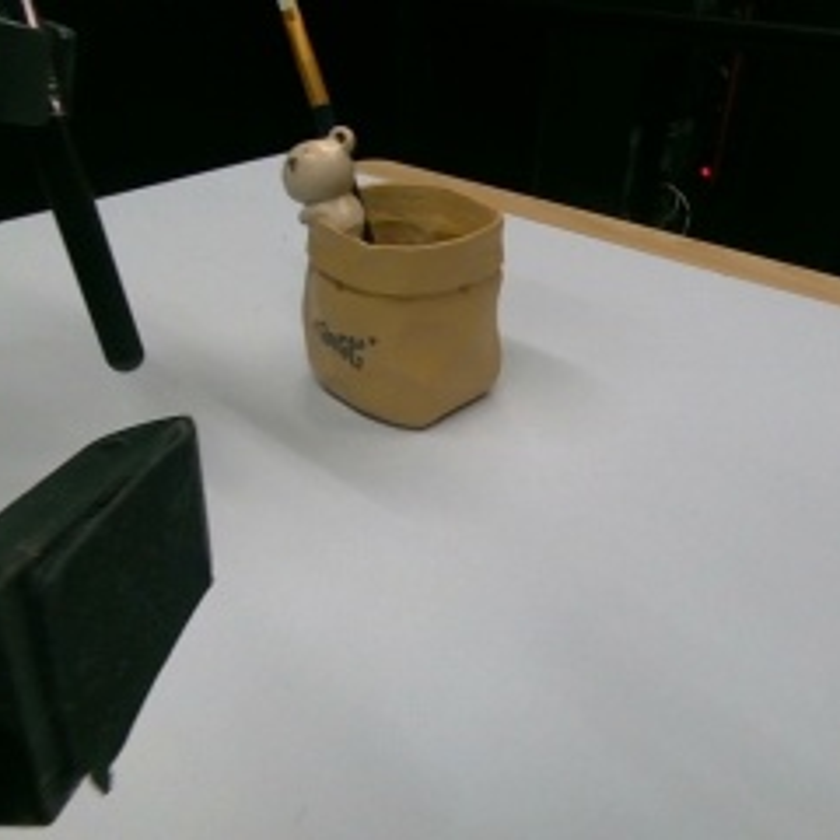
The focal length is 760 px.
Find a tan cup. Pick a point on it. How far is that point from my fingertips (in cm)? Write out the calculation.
Where the fingertips would meet: pixel (530, 464), depth ~ 11.2 cm
Tan cup: pixel (397, 292), depth ~ 27.2 cm
Forward = object depth - fingertip depth = 27.2 - 11.2 = 16.0 cm
Right of the fingertips ~ -3.5 cm
Down from the fingertips ~ -5.2 cm
Straight-line distance = sqrt(forward**2 + right**2 + down**2) = sqrt(16.0**2 + (-3.5)**2 + (-5.2)**2) = 17.2 cm
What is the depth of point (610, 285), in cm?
42.7
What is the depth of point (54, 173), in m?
0.207
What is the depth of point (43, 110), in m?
0.188
